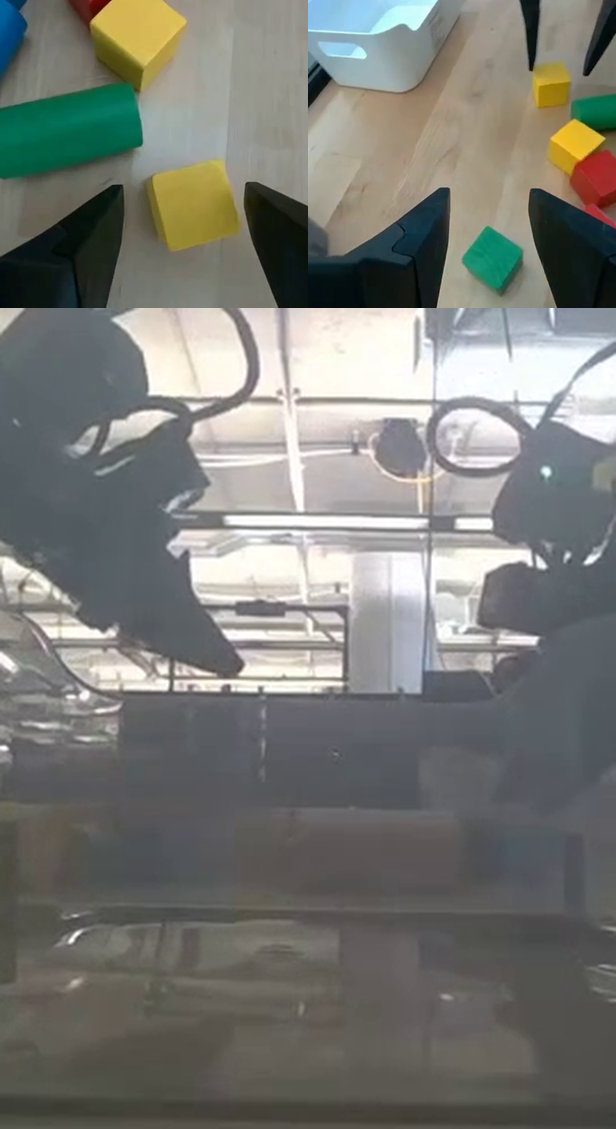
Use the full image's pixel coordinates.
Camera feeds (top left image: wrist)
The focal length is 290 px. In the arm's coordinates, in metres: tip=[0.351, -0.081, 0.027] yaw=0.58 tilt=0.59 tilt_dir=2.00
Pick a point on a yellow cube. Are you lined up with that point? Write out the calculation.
Yellow cube: pixel (193, 204)
Where the gripper would land: (181, 196)
Error right in the picture ≈ 0.005 m
Error up in the picture ≈ -0.003 m
Picture right, in the arm's axes = (cos(yaw), sin(yaw)) = (cos(0.58), sin(0.58)) = (0.836, 0.548)
Picture up, in the arm's axes = (-sin(yaw), cos(yaw)) = (-0.548, 0.836)
Move = error right × picture right + error up × picture up = 0.005 × (0.836, 0.548) + (-0.003) × (-0.548, 0.836) = (0.006, 0.000) m
New position = tip + move = (0.351, -0.081) + (0.006, 0.000) = (0.357, -0.081) m
Distance to move = √(0.006² + 0.000²) = 0.006 m
Lined up (within 0.02 m)? 0.006 < 0.02, so yes
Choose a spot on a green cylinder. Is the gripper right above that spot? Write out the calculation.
Green cylinder: pixel (62, 130)
Where the gripper would land: (181, 196)
Error right in the picture ≈ -0.046 m
Error up in the picture ≈ 0.024 m
Picture right, in the arm's axes = (cos(yaw), sin(yaw)) = (cos(0.58), sin(0.58)) = (0.836, 0.548)
Picture up, in the arm's axes = (-sin(yaw), cos(yaw)) = (-0.548, 0.836)
Move = error right × picture right + error up × picture up = -0.046 × (0.836, 0.548) + 0.024 × (-0.548, 0.836) = (-0.052, -0.005) m
New position = tip + move = (0.351, -0.081) + (-0.052, -0.005) = (0.299, -0.086) m
Distance to move = √((-0.052)² + (-0.005)²) = 0.052 m
Lined up (within 0.02 m)? 0.052 ≥ 0.02, so no
